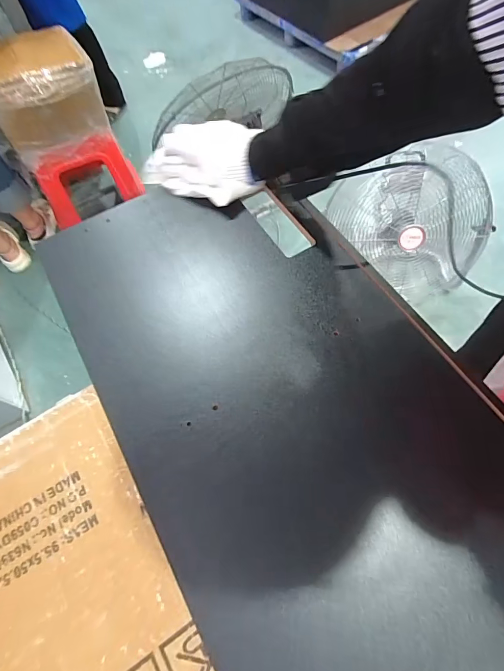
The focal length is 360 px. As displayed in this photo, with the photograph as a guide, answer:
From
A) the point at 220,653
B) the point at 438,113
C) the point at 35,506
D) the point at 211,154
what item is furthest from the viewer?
the point at 211,154

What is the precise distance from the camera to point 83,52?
948mm

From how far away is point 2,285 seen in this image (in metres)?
1.29

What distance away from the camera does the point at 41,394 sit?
1.12m

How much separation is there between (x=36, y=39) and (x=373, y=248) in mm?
1117

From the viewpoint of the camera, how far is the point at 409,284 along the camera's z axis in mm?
1183

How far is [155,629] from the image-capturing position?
1.066 ft

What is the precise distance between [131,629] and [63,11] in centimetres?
179.2

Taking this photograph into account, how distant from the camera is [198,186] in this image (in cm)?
49.0

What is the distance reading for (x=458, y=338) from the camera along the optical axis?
123.7 cm

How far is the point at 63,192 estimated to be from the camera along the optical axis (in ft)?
3.67

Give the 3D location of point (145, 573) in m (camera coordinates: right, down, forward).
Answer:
(-0.098, 0.212, 0.340)

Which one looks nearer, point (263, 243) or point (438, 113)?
point (438, 113)

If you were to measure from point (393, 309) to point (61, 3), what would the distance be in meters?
1.64

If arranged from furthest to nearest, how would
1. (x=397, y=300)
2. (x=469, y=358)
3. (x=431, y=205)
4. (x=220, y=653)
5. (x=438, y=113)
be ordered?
1. (x=431, y=205)
2. (x=469, y=358)
3. (x=397, y=300)
4. (x=220, y=653)
5. (x=438, y=113)

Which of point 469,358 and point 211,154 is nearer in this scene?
point 211,154

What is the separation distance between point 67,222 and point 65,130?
29.9 centimetres

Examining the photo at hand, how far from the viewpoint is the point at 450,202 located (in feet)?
3.22

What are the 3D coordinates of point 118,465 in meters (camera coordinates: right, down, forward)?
(-0.138, 0.129, 0.374)

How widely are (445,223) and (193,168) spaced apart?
82.0cm

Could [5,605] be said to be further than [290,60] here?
No

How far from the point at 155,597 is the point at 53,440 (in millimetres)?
180

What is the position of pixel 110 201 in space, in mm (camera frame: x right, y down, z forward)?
(-617, -599, 1507)
